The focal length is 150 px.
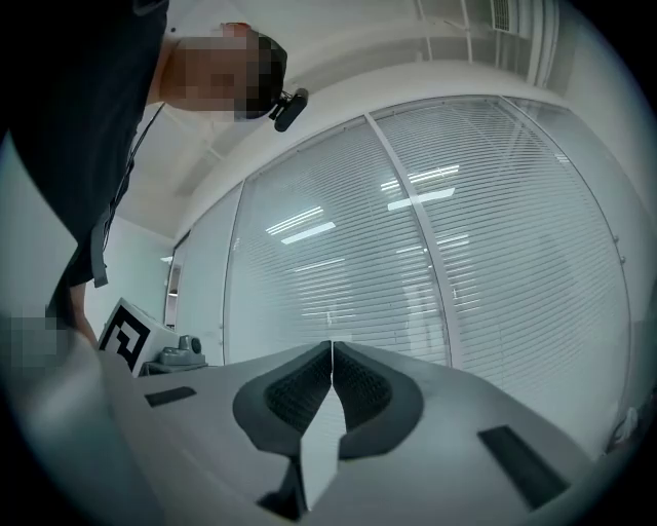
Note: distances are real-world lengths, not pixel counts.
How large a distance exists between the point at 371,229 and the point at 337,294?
0.258 meters

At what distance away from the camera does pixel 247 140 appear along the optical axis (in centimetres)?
149.6

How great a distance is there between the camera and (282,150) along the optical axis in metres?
0.960

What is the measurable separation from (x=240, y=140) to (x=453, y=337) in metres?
2.686

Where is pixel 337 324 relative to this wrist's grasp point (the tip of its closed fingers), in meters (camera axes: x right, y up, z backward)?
(0.035, -0.150, -0.391)

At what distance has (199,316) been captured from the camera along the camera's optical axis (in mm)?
865

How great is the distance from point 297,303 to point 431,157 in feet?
2.656

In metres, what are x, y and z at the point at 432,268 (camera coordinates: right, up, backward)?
(0.313, -0.016, -0.417)

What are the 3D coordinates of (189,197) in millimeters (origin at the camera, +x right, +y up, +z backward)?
(-2473, 1164, -2078)

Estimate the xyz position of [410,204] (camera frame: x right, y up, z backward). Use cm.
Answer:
(28.9, 20.8, -49.6)

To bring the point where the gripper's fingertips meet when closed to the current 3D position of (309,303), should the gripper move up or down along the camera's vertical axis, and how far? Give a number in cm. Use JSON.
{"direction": "down", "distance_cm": 9.5}

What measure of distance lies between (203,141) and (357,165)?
2117 millimetres

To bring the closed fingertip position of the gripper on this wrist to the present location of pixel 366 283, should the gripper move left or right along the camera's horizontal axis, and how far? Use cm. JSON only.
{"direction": "right", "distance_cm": 13.1}

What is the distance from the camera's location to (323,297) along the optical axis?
1.780ft

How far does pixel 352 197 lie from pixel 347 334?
519 millimetres

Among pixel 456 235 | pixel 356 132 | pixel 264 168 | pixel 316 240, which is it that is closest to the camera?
pixel 456 235

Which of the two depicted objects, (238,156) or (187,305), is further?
(238,156)

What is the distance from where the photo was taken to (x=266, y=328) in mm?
608

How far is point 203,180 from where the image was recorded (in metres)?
1.906

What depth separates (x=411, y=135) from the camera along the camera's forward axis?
568mm

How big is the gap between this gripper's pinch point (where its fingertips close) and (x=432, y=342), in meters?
0.432

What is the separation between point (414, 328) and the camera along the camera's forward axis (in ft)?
1.306

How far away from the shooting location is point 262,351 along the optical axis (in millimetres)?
586

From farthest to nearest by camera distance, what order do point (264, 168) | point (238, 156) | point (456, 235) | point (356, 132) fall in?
point (238, 156), point (264, 168), point (356, 132), point (456, 235)

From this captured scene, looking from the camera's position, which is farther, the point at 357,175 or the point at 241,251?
the point at 241,251

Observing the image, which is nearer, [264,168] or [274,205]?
[274,205]

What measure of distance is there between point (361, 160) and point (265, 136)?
1.315 metres
